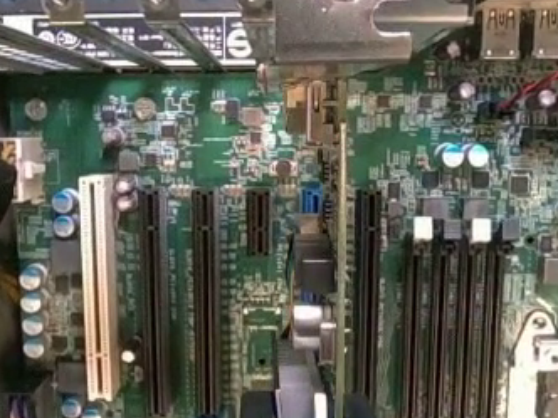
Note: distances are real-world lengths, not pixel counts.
As the crow flies, the point at (113, 143) to the point at (491, 242) is 144 millimeters.
As the crow flies, the point at (370, 214) to the point at (414, 118) is 40 millimeters.
As the crow flies, the point at (254, 314) to the point at (145, 410) is 59 millimeters.
